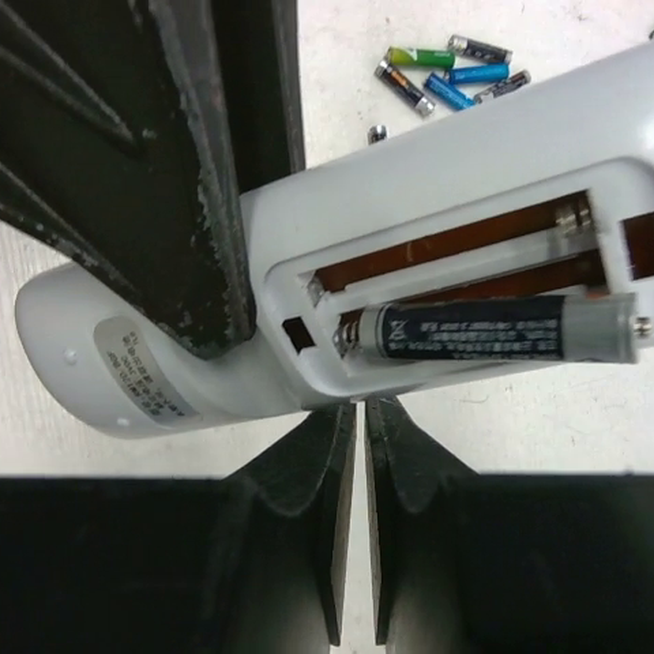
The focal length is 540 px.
Longest visible extent of the dark battery at <542, 327>?
1: 2.2 cm 2: 4.9 cm
Answer:
2: 4.9 cm
Can you tell how far the dark battery at <542, 327> is from the camera?
1: 3.7 cm 2: 7.4 cm
Answer:
2: 7.4 cm
Not the pixel distance, the real one: how far is the green battery at <397, 55> from the dark battery at <542, 327>?
1: 45.0 cm 2: 20.1 cm 3: 30.1 cm
Answer:
3: 30.1 cm
